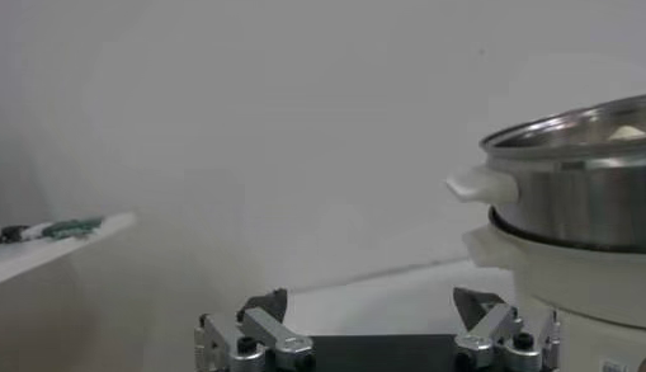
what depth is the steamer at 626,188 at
240 mm.
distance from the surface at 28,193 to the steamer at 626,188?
My estimate is 915 mm.
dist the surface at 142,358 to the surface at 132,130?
441 mm or so.
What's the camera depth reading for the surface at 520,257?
Roughly 325 mm.
